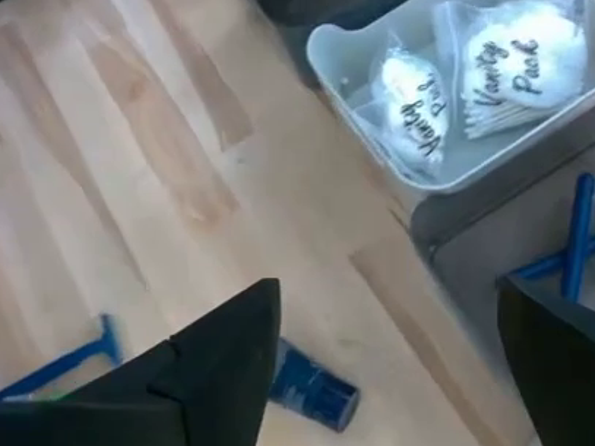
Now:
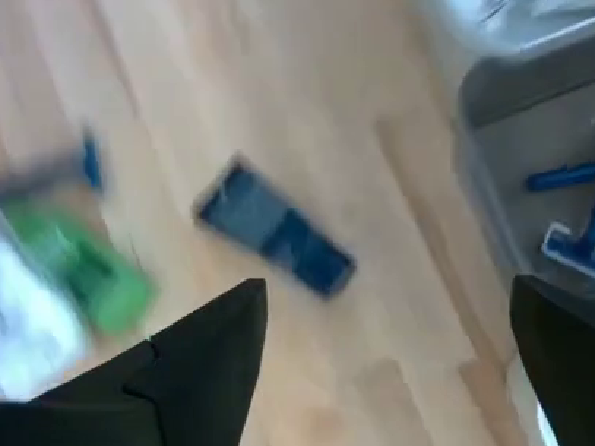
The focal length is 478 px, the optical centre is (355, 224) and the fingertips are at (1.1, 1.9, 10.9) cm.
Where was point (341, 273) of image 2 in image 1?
[348, 404]
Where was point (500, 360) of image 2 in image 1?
out of view
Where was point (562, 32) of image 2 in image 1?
[490, 159]
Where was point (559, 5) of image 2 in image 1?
[486, 129]
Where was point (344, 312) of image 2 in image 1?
[357, 441]
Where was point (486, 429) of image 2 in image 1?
out of view
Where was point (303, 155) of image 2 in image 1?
[295, 299]
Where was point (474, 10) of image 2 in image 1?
[413, 154]
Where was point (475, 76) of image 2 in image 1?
[422, 210]
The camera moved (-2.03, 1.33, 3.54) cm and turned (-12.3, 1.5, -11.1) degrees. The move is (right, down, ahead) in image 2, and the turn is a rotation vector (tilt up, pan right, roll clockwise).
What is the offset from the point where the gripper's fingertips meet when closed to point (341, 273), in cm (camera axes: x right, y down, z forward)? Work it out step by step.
Match in image 1: (348, 404)
Lens distortion: small
Corrected for the turn = (348, 404) rotated by (12.3, -1.5, 11.1) degrees = (313, 289)
Shift in x = 313 − 341 = -28 px
Pixels from centre = 313 − 355 = -42 px
Depth = (focal length × move right − pixels from centre × move ahead) / shift = (478 × (-2.03) − (-42) × 3.54) / (-28) = (-970.34 − (-148.68)) / (-28) = -821.66 / (-28) = 29.3 cm
Right of the camera = (x − centre x) × depth / focal length = (341 − 355) × 29.3 / 478 = -0.9 cm
Down from the camera = (y − centre y) × depth / focal length = (273 − 224) × 29.3 / 478 = 3.0 cm
From the fingertips = (right, down, depth) − fingertips = (-0.9, 3.0, 29.3) − (1.1, 1.9, 10.9) = (-2.0, 1.1, 18.4) cm
Between the fingers? no
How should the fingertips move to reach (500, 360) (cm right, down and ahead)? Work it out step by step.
Match in image 1: out of view, so can't triangulate
Estimated depth ≈ 27.6 cm
Right of the camera = (x − centre x) × depth / focal length = (500 − 355) × 27.6 / 478 = 8.4 cm
Down from the camera = (y − centre y) × depth / focal length = (360 − 224) × 27.6 / 478 = 7.9 cm
From the fingertips = (right, down, depth) − fingertips = (8.4, 7.9, 27.6) − (1.1, 1.9, 10.9) = (7.3, 6.0, 16.7) cm
Between the fingers? no
